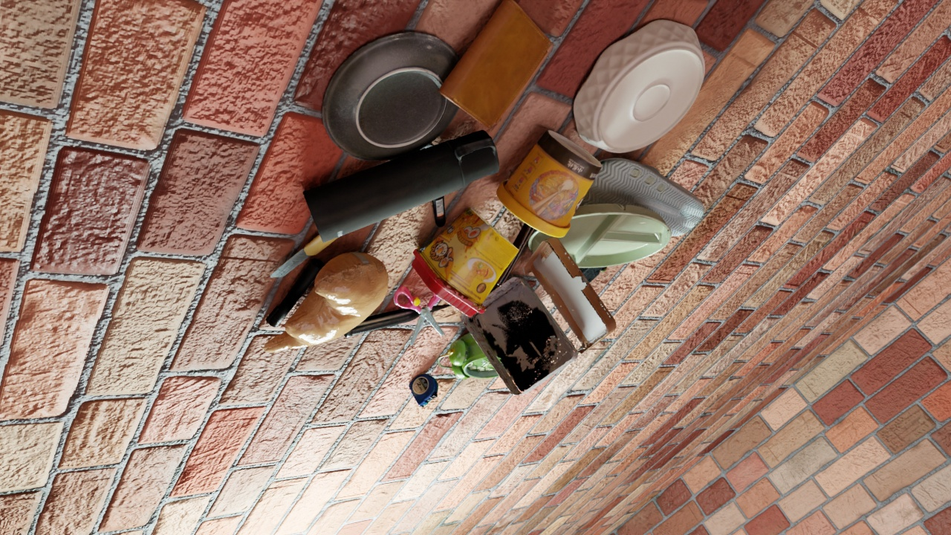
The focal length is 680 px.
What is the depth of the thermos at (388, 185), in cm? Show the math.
Edges: (312, 217), (496, 150)
Physical span parallel to the image plane ≈ 24.5 cm
Span in the image = √((496 − 312)² + (217 − 150)²) = 196 px
Distance from the camera = focal length × physical span ÷ span in the image = 680 × 24.5 ÷ 196 = 85.0 cm
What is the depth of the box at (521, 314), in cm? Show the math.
Edges: (483, 353), (587, 280)
Physical span parallel to the image plane ≈ 21.2 cm
Span in the image = √((587 − 483)² + (353 − 280)²) = 127 px
Distance from the camera = focal length × physical span ÷ span in the image = 680 × 21.2 ÷ 127 = 113.5 cm
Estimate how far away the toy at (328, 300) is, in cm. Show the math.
Edges: (363, 252), (291, 349)
Physical span parallel to the image plane ≈ 17.4 cm
Span in the image = √((363 − 291)² + (349 − 252)²) = 121 px
Distance from the camera = focal length × physical span ÷ span in the image = 680 × 17.4 ÷ 121 = 97.8 cm
